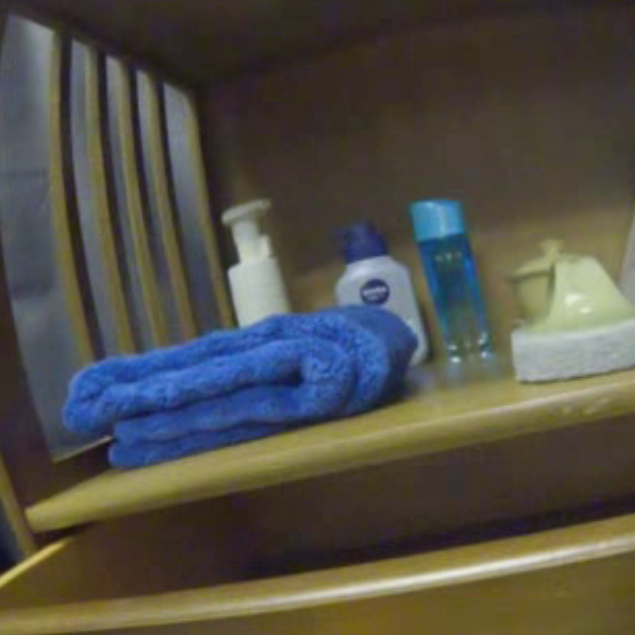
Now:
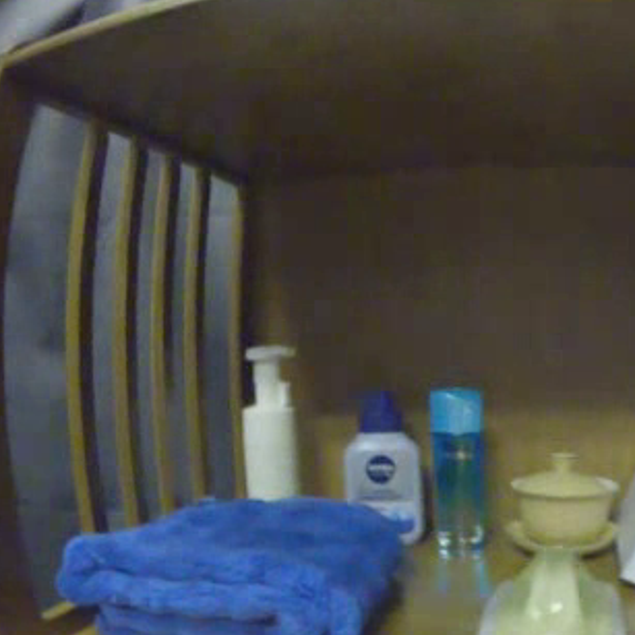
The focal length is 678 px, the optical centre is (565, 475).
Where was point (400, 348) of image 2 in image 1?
[369, 201]
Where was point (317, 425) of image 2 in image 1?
[302, 281]
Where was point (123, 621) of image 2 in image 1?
[137, 434]
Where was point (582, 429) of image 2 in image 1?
[561, 228]
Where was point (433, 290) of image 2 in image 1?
[390, 140]
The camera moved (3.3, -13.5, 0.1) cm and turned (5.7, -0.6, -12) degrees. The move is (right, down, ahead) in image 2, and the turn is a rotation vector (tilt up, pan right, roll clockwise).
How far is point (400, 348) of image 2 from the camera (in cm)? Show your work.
In image 1: (369, 201)
Lens distortion: too large to triangulate
Estimated depth ≈ 57.9 cm
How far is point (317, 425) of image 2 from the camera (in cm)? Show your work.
In image 1: (302, 281)
Lens distortion: too large to triangulate
Estimated depth ≈ 59.3 cm
